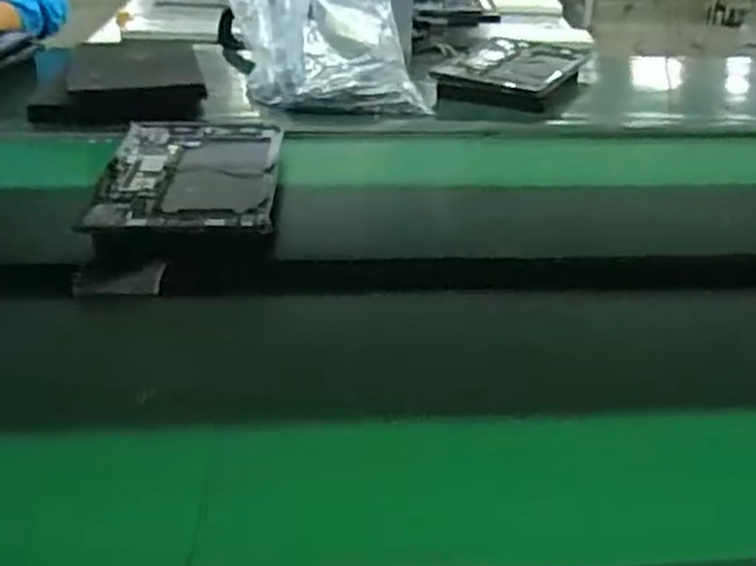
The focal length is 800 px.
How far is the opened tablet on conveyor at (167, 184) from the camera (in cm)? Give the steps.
Edges: (98, 179), (277, 180)
Real span ≈ 18.2 cm
Span in the image = sqrt((277 - 98)^2 + (180 - 179)^2) = 179 px
Distance = focal length * real span / span in the image = 800 * 18.2 / 179 = 81.3 cm
